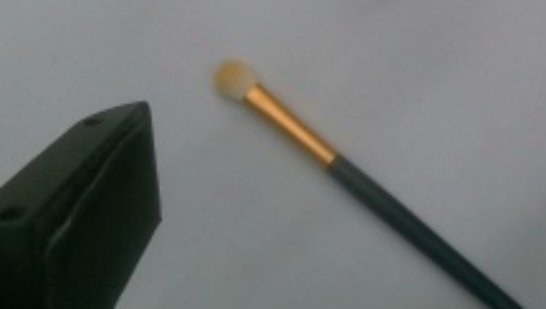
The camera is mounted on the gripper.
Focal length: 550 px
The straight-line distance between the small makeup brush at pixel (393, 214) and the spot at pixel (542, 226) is 4.8 centimeters.
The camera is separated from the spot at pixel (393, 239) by 17.3 centimeters.
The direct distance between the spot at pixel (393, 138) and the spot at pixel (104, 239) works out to 11.6 centimeters.
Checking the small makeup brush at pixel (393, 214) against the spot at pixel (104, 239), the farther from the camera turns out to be the small makeup brush at pixel (393, 214).
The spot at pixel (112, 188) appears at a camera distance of 8.5 centimeters.
